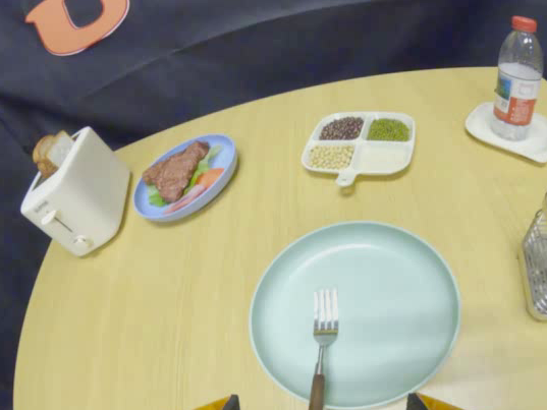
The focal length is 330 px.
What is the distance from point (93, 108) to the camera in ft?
2.59

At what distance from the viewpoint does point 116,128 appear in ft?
2.81

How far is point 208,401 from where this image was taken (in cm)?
26.9

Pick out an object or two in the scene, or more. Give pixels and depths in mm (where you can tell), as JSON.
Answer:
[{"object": "fork", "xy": [319, 364], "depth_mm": 252}, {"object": "pale green plate", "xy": [403, 292], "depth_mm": 282}, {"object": "water bottle", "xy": [517, 80]}, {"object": "white toaster", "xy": [77, 190], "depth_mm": 443}]

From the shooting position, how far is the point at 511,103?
0.35 metres

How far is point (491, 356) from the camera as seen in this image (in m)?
0.21

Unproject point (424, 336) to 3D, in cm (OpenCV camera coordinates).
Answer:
(13.0, 13.0, 24.3)

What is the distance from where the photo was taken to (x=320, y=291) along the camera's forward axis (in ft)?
1.03

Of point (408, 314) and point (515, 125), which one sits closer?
point (408, 314)

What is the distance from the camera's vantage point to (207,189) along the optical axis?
1.583 feet

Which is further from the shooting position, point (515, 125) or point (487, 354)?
point (515, 125)

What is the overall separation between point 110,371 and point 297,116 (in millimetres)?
580

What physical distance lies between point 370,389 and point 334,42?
818 millimetres

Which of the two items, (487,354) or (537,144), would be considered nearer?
(487,354)

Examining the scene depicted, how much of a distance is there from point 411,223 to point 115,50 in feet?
2.72

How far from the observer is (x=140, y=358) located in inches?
13.19

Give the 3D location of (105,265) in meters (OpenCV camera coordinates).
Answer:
(-0.288, 0.100, 0.494)

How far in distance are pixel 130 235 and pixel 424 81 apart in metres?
0.66
